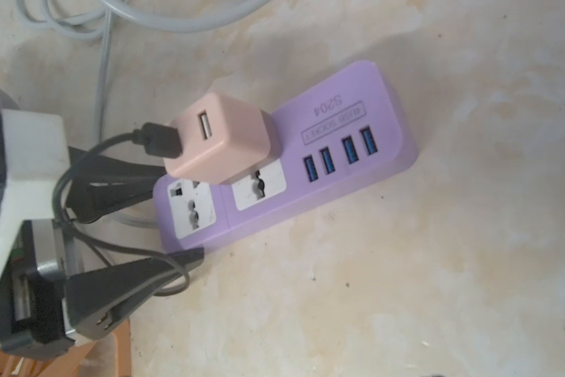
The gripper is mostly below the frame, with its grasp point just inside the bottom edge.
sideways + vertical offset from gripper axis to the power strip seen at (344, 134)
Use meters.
The gripper should go 0.028 meters right and 0.027 meters up.

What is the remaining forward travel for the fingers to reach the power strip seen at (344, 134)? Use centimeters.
Around 9.5 centimeters forward.

